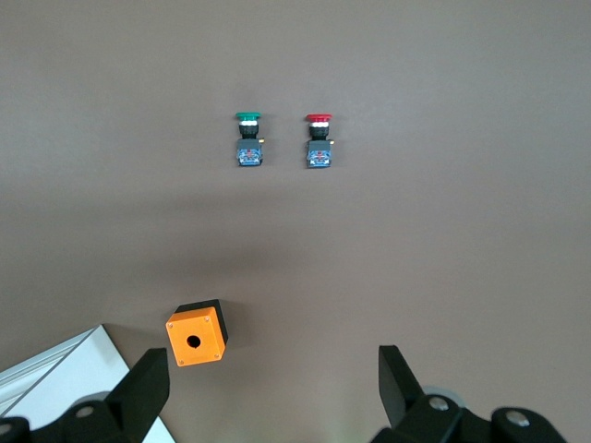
What is the fingertip distance to the red cap? -> About 16.4in.
